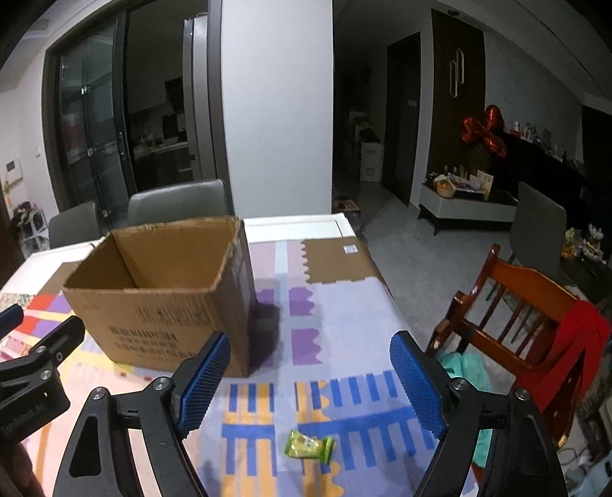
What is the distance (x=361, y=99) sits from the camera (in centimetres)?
331.1

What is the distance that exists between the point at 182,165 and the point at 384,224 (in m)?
2.752

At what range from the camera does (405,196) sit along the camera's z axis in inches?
108.05

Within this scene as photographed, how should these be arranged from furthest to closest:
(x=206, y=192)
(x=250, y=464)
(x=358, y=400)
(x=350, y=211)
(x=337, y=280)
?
(x=350, y=211) → (x=206, y=192) → (x=337, y=280) → (x=358, y=400) → (x=250, y=464)

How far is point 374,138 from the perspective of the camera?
324.3 cm

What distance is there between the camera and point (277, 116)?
1180 mm

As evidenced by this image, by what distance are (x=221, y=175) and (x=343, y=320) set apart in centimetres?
122.9

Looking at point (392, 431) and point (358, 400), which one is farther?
point (358, 400)

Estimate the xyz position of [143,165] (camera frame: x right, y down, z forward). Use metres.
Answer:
(-2.349, -1.248, 2.848)

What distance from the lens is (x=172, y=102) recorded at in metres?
2.755

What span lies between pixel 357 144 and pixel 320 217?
3.039 metres

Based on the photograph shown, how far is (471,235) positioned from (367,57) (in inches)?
119.40

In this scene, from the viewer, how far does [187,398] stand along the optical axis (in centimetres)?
6.1

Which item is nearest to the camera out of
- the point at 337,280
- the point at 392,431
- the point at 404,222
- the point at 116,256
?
the point at 392,431

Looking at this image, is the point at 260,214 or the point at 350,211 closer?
the point at 260,214

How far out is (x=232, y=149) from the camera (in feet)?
4.096

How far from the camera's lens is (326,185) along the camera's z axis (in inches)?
55.72

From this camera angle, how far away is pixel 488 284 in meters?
1.472

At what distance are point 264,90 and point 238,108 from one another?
0.550 ft

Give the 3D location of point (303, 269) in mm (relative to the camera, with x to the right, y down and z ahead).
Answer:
(-6, 39, 466)

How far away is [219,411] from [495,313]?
67.58 inches

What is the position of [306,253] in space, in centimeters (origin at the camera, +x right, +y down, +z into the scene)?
(0.2, 1.0, 51.1)
